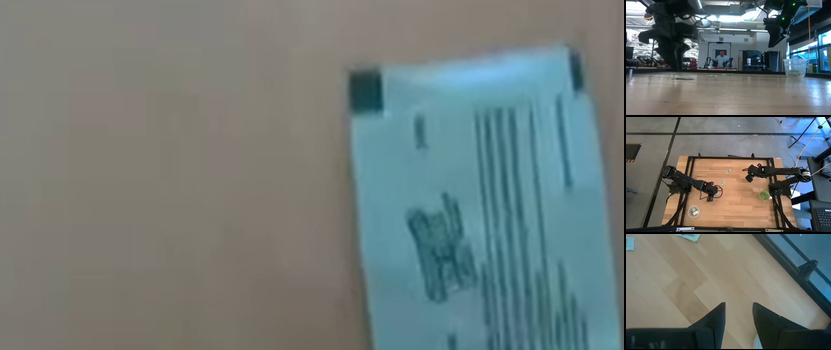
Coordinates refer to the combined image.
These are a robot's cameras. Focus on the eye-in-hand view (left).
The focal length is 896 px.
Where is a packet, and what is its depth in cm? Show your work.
Position in the image: (490, 262)
Endpoints: (365, 288), (614, 256)
Apparent span = √((614 - 365)² + (288 - 256)²) = 251 px
True span ≈ 3.6 cm
Distance = focal length × true span / apparent span = 896 × 3.6 / 251 = 12.9 cm
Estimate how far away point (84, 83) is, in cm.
13.0
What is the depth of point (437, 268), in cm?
12.8
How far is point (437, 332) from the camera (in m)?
0.128
